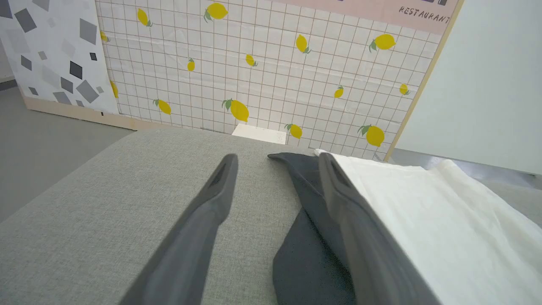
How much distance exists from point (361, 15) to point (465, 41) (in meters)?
0.537

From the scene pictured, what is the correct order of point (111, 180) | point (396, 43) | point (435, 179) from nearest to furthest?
point (111, 180), point (435, 179), point (396, 43)

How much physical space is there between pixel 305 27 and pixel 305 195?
2.220 feet

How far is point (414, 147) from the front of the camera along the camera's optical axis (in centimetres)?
111.0

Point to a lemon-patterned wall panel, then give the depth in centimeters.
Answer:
[262, 63], 81.5 centimeters

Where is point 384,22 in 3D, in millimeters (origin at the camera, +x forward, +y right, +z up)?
(700, 396, 420)

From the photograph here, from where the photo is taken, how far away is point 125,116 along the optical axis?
101.5cm

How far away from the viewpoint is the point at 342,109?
34.18 inches

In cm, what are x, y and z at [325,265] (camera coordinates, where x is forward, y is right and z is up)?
(19.9, 5.5, -11.7)

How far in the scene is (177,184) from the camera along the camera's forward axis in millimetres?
274

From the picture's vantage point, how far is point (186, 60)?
842 millimetres

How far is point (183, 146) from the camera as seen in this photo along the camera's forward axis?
36.1 centimetres

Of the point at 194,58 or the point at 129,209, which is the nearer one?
the point at 129,209

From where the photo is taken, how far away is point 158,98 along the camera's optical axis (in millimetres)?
942

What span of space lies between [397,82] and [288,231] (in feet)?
2.637

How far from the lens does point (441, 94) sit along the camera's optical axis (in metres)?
0.960

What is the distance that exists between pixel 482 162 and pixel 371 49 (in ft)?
3.298

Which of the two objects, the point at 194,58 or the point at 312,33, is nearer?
the point at 312,33
